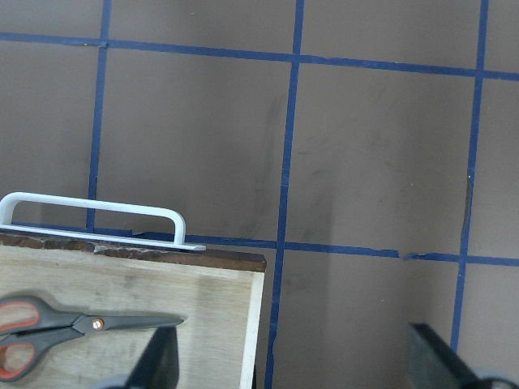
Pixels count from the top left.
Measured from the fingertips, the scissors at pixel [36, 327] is 30.6cm away.
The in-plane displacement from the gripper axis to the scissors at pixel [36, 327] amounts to 22.5cm to the left and 8.6cm down.
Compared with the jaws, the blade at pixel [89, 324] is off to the left.
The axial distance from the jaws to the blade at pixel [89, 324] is 19.3cm.
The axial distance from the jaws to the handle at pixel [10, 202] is 17.9cm.
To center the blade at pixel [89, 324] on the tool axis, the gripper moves 17.7cm to the left and 8.4cm down.
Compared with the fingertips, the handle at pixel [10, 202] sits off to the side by 23.7cm to the left.
